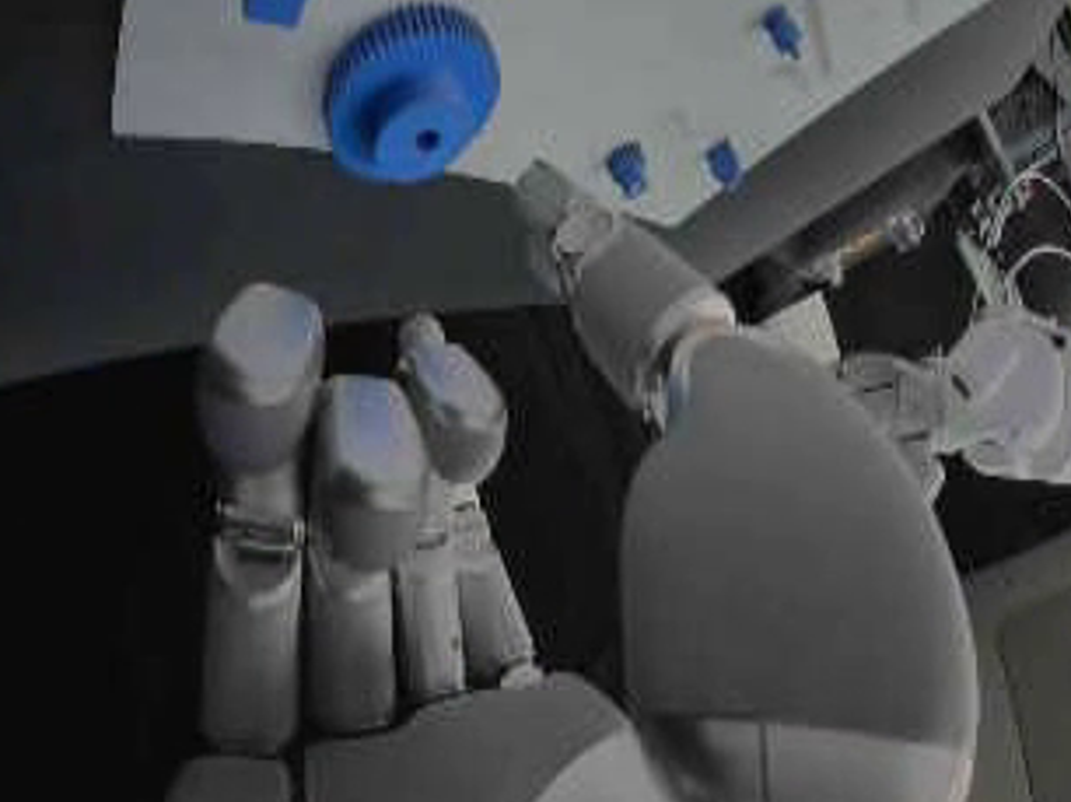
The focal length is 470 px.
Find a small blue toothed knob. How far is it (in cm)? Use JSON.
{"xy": [414, 85], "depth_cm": 12.3}
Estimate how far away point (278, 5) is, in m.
0.073
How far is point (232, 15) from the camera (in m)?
0.089
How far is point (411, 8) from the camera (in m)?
0.115
